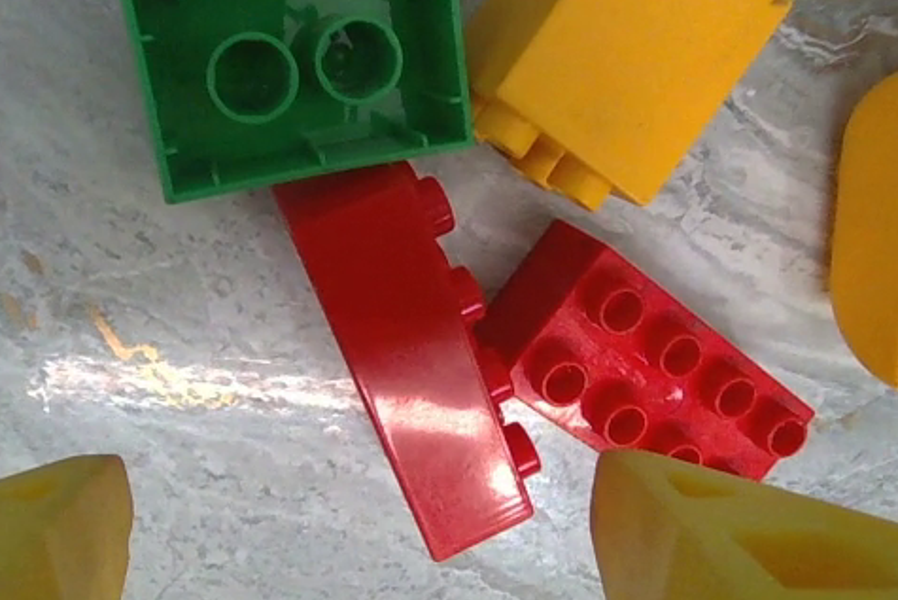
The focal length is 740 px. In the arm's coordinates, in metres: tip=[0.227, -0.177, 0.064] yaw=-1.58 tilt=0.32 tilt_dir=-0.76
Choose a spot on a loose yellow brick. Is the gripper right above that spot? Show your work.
Loose yellow brick: at (619, 27)
Spot straight below the gripper: (298, 342)
Offset right in the image: about 0.043 m
Offset up in the image: about 0.058 m
Image right, in the arm's axes = (cos(yaw), sin(yaw)) = (cos(-1.58), sin(-1.58)) = (-0.009, -1.000)
Image up, in the arm's axes = (-sin(yaw), cos(yaw)) = (1.000, -0.009)
Move = offset right * image right + offset up * image up = 0.043 * (-0.009, -1.000) + 0.058 * (1.000, -0.009) = (0.058, -0.044) m
Goal = tip + move = (0.227, -0.177) + (0.058, -0.044) = (0.285, -0.221) m
Length of the move = sqrt(0.058^2 + (-0.044)^2) = 0.073 m
Lined up (within 0.02 m)? 0.073 >= 0.02, so no
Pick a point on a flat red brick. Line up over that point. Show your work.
Flat red brick: at (643, 375)
Spot straight below the gripper: (298, 342)
Offset right in the image: about 0.062 m
Offset up in the image: about -0.004 m
Image right, in the arm's axes = (cos(yaw), sin(yaw)) = (cos(-1.58), sin(-1.58)) = (-0.009, -1.000)
Image up, in the arm's axes = (-sin(yaw), cos(yaw)) = (1.000, -0.009)
Move = offset right * image right + offset up * image up = 0.062 * (-0.009, -1.000) + (-0.004) * (1.000, -0.009) = (-0.005, -0.062) m
Goal = tip + move = (0.227, -0.177) + (-0.005, -0.062) = (0.222, -0.239) m
Length of the move = sqrt((-0.005)^2 + (-0.062)^2) = 0.062 m
Lined up before moving (within 0.02 m)? 0.062 >= 0.02, so no
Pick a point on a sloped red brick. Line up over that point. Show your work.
Sloped red brick: at (405, 356)
Spot straight below the gripper: (298, 342)
Offset right in the image: about 0.012 m
Offset up in the image: about 0.009 m
Image right, in the arm's axes = (cos(yaw), sin(yaw)) = (cos(-1.58), sin(-1.58)) = (-0.009, -1.000)
Image up, in the arm's axes = (-sin(yaw), cos(yaw)) = (1.000, -0.009)
Move = offset right * image right + offset up * image up = 0.012 * (-0.009, -1.000) + 0.009 * (1.000, -0.009) = (0.009, -0.012) m
Goal = tip + move = (0.227, -0.177) + (0.009, -0.012) = (0.236, -0.189) m
Length of the move = sqrt(0.009^2 + (-0.012)^2) = 0.015 m
Lined up before moving (within 0.02 m)? 0.015 < 0.02, so yes
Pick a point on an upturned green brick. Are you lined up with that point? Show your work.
Upturned green brick: at (295, 67)
Spot straight below the gripper: (298, 342)
Offset right in the image: about -0.002 m
Offset up in the image: about 0.053 m
Image right, in the arm's axes = (cos(yaw), sin(yaw)) = (cos(-1.58), sin(-1.58)) = (-0.009, -1.000)
Image up, in the arm's axes = (-sin(yaw), cos(yaw)) = (1.000, -0.009)
Move = offset right * image right + offset up * image up = -0.002 * (-0.009, -1.000) + 0.053 * (1.000, -0.009) = (0.053, 0.002) m
Goal = tip + move = (0.227, -0.177) + (0.053, 0.002) = (0.280, -0.175) m
Length of the move = sqrt(0.053^2 + 0.002^2) = 0.053 m
Lined up (within 0.02 m)? 0.053 >= 0.02, so no
